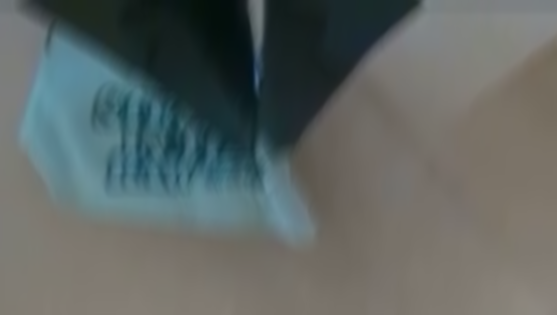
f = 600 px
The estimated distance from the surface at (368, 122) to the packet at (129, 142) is 42 mm.
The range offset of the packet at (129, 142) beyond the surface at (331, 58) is 40 mm.
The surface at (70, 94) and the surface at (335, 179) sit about 50 mm from each other.
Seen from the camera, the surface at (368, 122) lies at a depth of 106 mm.
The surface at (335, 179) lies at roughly 104 mm from the camera.
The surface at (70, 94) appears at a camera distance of 112 mm.
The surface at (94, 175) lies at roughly 108 mm from the camera.
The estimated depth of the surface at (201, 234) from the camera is 104 mm.
